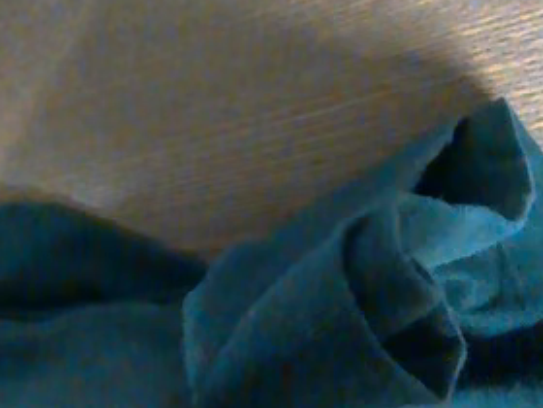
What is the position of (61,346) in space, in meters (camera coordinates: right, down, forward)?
(-0.089, 0.060, 0.257)

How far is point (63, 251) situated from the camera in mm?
264

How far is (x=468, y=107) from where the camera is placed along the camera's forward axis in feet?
0.683

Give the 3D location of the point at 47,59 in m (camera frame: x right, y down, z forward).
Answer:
(-0.096, -0.062, 0.258)

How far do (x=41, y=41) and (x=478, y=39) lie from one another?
0.172 m

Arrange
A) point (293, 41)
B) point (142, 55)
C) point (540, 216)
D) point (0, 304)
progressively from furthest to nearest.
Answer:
point (0, 304) → point (142, 55) → point (293, 41) → point (540, 216)

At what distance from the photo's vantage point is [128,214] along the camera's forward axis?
0.259 meters

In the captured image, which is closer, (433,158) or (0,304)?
(433,158)

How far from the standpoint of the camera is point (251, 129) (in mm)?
234

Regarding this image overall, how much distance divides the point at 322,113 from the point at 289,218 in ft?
0.132

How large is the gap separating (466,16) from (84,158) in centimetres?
15.7

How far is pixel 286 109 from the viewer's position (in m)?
0.228

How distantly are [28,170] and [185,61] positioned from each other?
0.092 meters

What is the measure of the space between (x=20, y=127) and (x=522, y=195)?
203 mm

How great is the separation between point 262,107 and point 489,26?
79 mm

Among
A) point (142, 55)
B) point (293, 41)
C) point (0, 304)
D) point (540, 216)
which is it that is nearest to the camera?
point (540, 216)

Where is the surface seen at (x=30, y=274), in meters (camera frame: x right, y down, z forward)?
(-0.107, 0.031, 0.269)

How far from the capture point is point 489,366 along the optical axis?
8.28 inches

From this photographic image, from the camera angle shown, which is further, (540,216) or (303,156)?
(303,156)

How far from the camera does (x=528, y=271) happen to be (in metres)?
0.203

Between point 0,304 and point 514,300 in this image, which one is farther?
point 0,304

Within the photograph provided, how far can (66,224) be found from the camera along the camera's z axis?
264 mm

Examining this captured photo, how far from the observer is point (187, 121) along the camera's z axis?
24.2cm
